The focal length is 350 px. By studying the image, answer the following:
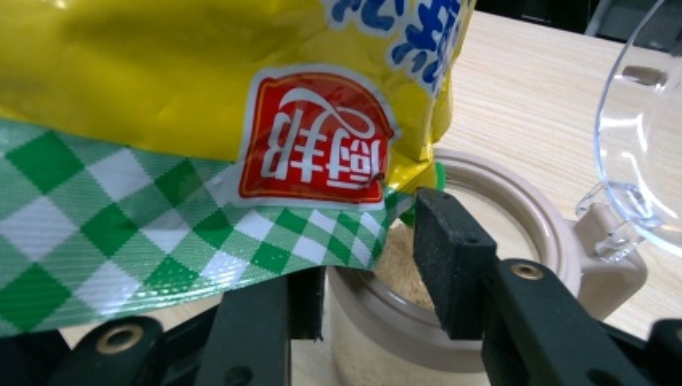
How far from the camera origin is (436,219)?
7.9 cm

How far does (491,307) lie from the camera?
0.223 ft

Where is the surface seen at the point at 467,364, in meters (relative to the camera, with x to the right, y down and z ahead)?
(0.030, 0.041, 0.082)

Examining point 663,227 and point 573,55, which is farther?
point 573,55

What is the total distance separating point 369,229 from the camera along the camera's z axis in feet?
0.32

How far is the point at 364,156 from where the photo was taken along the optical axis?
0.09 m

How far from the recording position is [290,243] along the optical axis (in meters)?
0.08

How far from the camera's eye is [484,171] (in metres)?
0.13

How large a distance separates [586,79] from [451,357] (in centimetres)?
41.2

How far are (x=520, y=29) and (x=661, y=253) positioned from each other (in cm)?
36.4

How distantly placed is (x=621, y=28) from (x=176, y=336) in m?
1.85

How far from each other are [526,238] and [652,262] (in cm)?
16.0

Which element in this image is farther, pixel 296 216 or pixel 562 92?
pixel 562 92

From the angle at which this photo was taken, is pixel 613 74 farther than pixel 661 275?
No

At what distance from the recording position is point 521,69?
38.8cm

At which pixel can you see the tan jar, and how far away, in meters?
[557, 237], 0.110 meters

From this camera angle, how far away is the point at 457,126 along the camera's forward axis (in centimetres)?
31.3

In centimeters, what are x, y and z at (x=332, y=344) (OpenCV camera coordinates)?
(-0.4, 7.4, 16.9)
